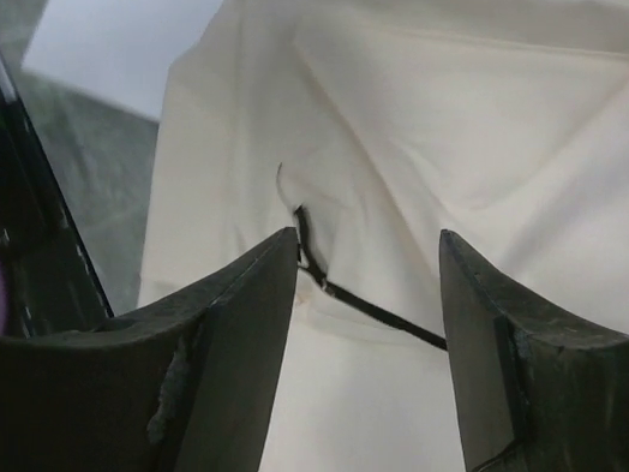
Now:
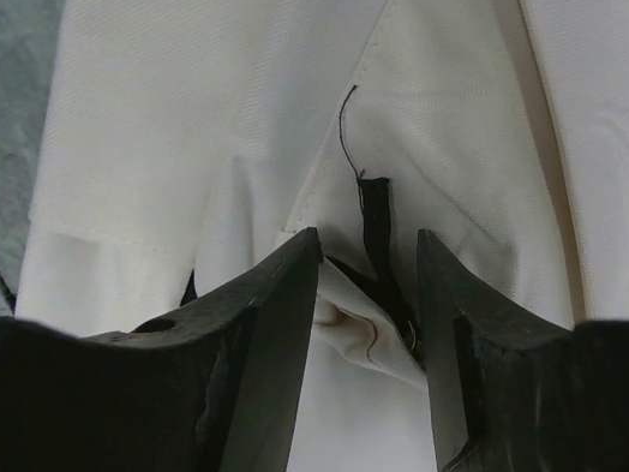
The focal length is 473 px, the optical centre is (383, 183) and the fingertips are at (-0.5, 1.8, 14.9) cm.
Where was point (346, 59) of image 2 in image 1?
[274, 151]
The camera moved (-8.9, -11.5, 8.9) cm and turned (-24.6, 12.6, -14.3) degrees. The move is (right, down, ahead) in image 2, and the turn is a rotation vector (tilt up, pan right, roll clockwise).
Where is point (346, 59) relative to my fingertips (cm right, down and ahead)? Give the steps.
Same point in image 1: (274, 151)
Lens distortion: small
Corrected for the turn = (274, 151) rotated by (24.6, -12.6, 14.3) degrees = (173, -136)
Shift in y = -136 − 59 = -195 px
Pixels from centre = -136 − 183 = -319 px
Depth = (focal length × move down − pixels from centre × move ahead) / shift = (473 × (-11.5) − (-319) × 8.9) / (-195) = (-5439.5 − (-2839.1)) / (-195) = -2600.4 / (-195) = 13.3 cm
Right of the camera = (x − centre x) × depth / focal length = (346 − 383) × 13.3 / 473 = -1.0 cm
Down from the camera = (y − centre y) × depth / focal length = (59 − 183) × 13.3 / 473 = -3.5 cm
Offset = (right, down, depth) − fingertips = (-1.0, -3.5, 13.3) − (-0.5, 1.8, 14.9) = (-0.5, -5.3, -1.6) cm
Would closing now pinch that exact spot? no
